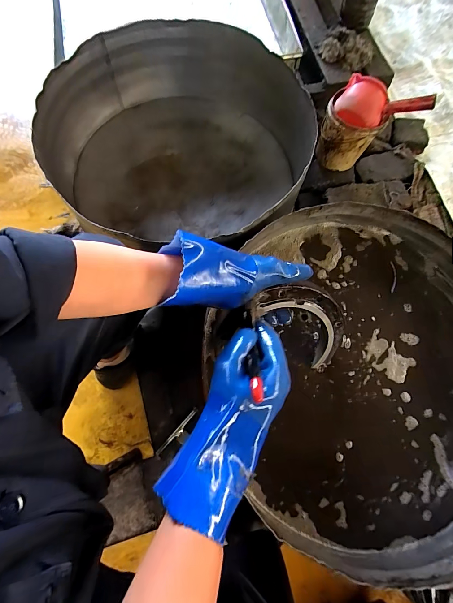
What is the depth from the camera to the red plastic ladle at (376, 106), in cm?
82.2
